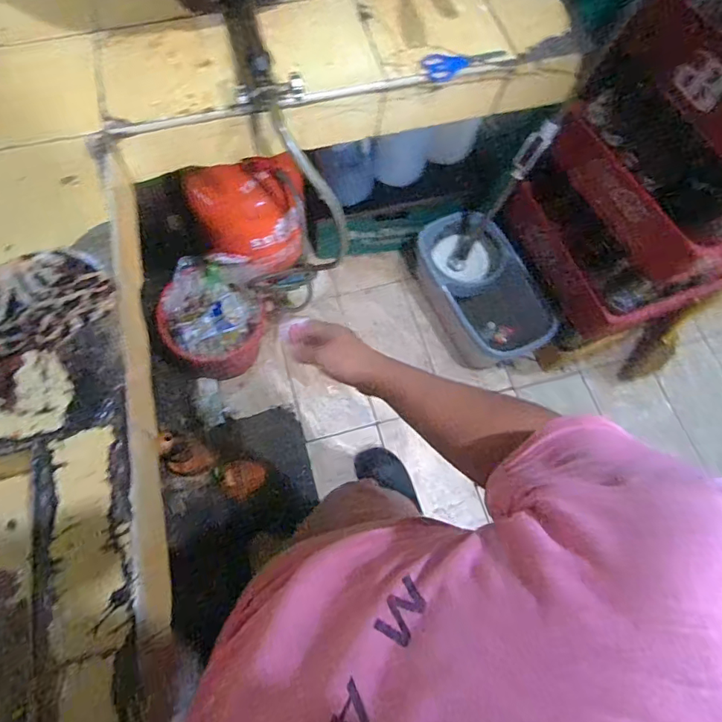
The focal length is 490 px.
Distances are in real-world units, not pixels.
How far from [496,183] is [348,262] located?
17.62 inches

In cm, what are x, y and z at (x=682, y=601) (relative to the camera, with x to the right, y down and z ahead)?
(10.3, 7.7, 17.9)

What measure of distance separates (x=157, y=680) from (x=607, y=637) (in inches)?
16.71

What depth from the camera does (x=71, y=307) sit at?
19.43 inches

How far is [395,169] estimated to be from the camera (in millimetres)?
1179

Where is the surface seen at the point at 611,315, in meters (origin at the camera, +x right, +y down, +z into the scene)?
(0.530, -0.107, 1.107)

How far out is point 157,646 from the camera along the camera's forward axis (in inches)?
18.13

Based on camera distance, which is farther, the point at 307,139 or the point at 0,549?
the point at 307,139

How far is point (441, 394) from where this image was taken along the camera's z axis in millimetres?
462

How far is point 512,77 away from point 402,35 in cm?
17.7

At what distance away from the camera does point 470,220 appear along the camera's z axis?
1.288m

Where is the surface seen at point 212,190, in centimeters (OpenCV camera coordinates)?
(-32.8, -37.4, 100.2)

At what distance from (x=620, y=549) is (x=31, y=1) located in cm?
98.4

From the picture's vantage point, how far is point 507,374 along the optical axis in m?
1.371

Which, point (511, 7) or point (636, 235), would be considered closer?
point (511, 7)

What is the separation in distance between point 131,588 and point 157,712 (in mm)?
105

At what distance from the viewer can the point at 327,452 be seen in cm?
127.5

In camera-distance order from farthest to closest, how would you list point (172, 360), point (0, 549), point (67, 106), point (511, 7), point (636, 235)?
1. point (172, 360)
2. point (636, 235)
3. point (511, 7)
4. point (67, 106)
5. point (0, 549)

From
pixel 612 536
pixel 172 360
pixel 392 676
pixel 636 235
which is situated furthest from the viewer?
pixel 172 360

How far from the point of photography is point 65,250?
0.527 m

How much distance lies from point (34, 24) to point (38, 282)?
0.444 m

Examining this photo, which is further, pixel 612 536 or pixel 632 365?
pixel 632 365

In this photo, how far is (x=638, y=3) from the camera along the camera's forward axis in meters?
0.766
